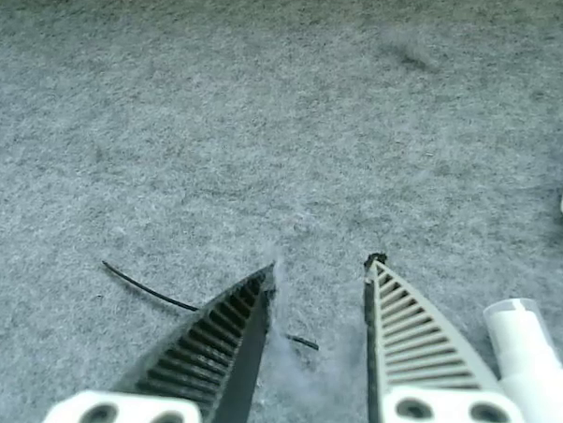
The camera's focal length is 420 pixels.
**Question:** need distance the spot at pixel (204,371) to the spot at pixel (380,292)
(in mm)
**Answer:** 50 millimetres

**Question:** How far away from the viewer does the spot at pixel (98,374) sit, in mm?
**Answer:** 172 millimetres

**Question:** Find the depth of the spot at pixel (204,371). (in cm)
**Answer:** 9.2 centimetres

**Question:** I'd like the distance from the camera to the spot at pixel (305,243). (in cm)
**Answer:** 18.6 centimetres

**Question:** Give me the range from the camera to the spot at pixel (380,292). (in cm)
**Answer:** 11.4 centimetres

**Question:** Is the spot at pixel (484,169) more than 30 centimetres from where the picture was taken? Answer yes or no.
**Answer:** no

